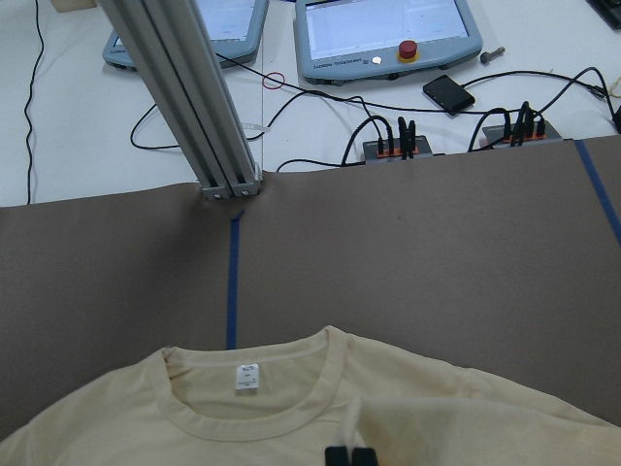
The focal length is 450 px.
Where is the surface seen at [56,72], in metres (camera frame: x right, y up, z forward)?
(-0.498, 0.311, 0.874)

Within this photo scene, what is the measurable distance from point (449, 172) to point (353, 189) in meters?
0.112

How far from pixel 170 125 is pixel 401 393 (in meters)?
0.327

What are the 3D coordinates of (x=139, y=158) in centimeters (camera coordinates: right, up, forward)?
(-28.1, 11.9, 73.1)

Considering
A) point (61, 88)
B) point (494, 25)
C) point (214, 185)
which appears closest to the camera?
point (214, 185)

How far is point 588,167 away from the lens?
49.5 centimetres

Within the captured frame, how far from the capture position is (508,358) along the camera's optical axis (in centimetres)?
40.4

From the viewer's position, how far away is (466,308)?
1.420ft

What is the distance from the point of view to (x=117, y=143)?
2.476 ft

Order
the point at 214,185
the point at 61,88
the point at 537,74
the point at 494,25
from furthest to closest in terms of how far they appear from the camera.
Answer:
the point at 61,88
the point at 494,25
the point at 537,74
the point at 214,185

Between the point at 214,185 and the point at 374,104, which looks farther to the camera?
the point at 374,104

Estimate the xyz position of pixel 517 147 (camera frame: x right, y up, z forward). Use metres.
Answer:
(0.239, 0.098, 0.521)

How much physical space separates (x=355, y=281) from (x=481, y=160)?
0.209m

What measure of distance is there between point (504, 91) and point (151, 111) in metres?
0.586

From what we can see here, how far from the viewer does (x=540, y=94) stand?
2.255ft

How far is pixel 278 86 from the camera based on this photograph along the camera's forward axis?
30.50 inches

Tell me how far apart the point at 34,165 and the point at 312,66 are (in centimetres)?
49.5

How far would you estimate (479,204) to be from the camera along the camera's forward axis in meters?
0.489

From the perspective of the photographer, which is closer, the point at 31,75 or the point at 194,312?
the point at 194,312

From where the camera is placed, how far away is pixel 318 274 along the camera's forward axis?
47.0 centimetres

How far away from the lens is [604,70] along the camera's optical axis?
696mm

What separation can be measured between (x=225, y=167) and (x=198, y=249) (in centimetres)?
9.8

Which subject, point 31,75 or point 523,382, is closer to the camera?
point 523,382
